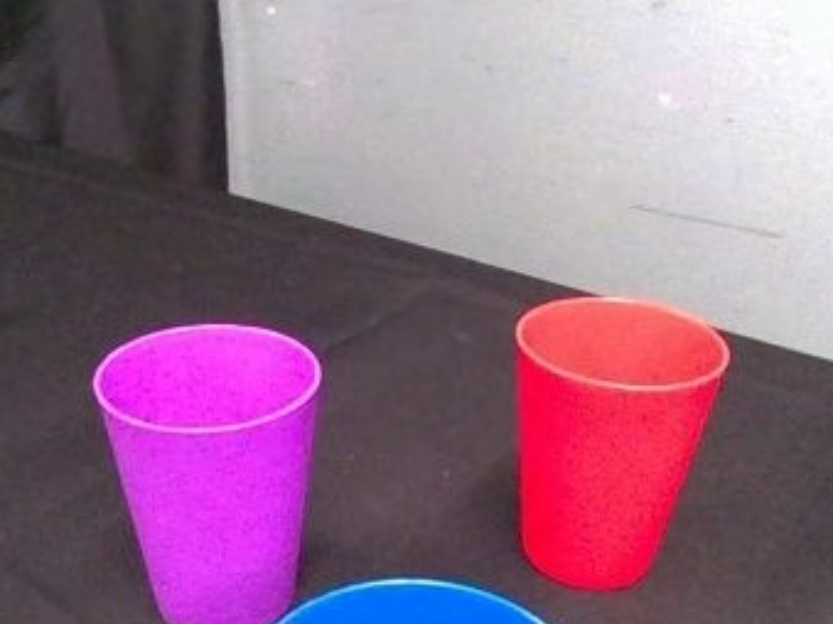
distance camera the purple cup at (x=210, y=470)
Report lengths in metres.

0.254

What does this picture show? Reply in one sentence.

A purple cup and a red cup stand on a black surface in front of a light grey panel, with the rim of something blue at the bottom edge.

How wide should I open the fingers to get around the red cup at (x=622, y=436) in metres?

0.055

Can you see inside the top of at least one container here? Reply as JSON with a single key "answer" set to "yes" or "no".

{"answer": "yes"}

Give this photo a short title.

Colorful cups on dark cloth

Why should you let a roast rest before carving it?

Resting lets the juices settle back into the meat, so less runs out when you cut it.

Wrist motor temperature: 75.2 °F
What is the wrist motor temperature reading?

75.2 °F

